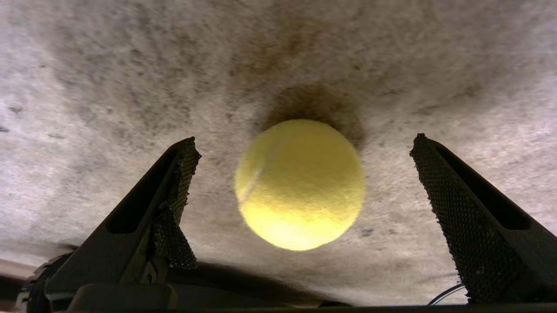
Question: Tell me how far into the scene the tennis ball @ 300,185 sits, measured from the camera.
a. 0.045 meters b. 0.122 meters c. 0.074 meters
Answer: b

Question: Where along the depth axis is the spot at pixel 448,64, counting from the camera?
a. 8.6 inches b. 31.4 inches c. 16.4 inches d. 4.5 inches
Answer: d

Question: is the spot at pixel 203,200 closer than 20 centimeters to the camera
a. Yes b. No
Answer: b

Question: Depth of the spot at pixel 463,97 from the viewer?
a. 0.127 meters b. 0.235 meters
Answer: a

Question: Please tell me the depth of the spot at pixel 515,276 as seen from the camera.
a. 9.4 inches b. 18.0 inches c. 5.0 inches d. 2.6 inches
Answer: d

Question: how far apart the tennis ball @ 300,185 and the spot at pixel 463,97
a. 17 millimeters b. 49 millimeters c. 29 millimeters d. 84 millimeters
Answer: d

